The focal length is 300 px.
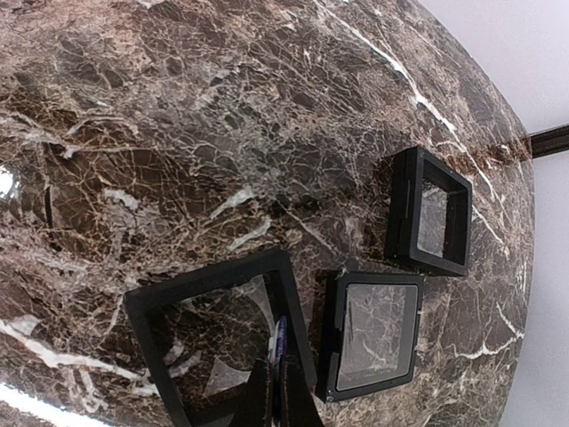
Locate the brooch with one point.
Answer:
(280,334)

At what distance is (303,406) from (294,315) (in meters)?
0.06

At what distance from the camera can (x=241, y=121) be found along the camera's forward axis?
0.14m

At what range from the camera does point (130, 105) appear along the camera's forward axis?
117 millimetres

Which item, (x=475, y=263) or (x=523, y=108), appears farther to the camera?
(x=523, y=108)

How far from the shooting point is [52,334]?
9.2 cm

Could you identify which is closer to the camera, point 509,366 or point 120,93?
point 120,93

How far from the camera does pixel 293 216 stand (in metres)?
0.15

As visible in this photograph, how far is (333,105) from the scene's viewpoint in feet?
0.55

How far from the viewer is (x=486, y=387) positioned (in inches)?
8.64

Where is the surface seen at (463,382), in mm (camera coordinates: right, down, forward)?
(160, 144, 200)

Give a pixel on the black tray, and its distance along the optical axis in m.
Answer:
(204,280), 0.113 m

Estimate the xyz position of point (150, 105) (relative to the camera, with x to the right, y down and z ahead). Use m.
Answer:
(-0.056, -0.048, 0.121)

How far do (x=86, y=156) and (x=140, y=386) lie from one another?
98mm

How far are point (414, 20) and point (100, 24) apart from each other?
0.26m

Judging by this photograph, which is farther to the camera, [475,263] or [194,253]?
[475,263]

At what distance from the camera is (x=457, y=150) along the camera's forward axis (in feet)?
0.73

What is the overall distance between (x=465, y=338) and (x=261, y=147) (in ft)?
0.72

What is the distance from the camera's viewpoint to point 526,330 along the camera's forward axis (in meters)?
0.27
